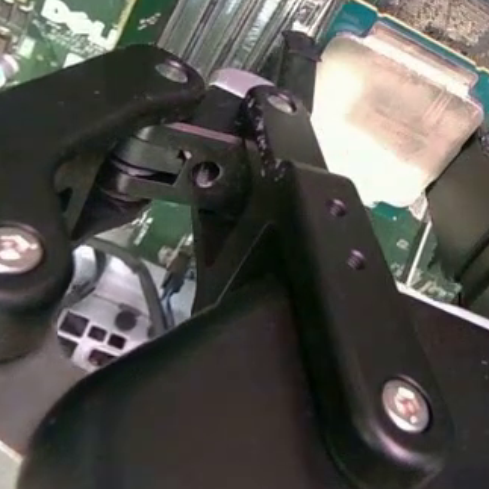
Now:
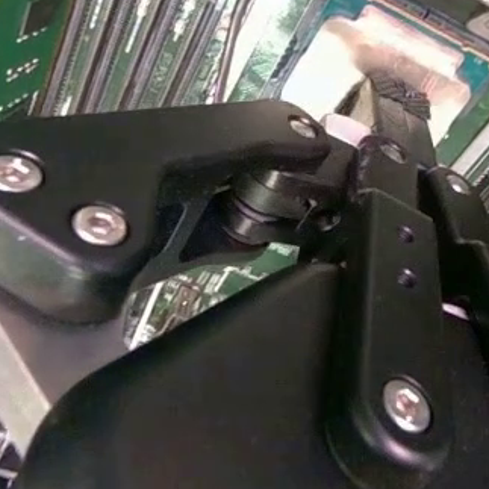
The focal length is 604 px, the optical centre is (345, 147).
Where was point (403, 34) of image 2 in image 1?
[467, 9]
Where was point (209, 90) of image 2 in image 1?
hidden
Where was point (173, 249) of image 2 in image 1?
on the gripper
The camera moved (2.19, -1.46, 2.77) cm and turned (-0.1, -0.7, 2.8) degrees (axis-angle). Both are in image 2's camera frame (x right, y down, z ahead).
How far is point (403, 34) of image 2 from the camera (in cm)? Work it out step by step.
In image 1: (467, 9)
Lens distortion: small
Corrected for the turn = (467, 9) rotated by (0.1, 0.7, -2.8) degrees = (468, 2)
Parallax in x = 468 - 403 = 65 px
Pixels from centre = 468 - 345 = 123 px
Depth = (focal length * move right - pixels from centre * move ahead) / parallax = (604 * 2.19 - 123 * 2.77) / 65 = (1322.76 - 340.71) / 65 = 982.05 / 65 = 15.1 cm
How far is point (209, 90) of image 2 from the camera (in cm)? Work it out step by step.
In image 1: hidden, so can't triangulate
Depth: about 16.4 cm
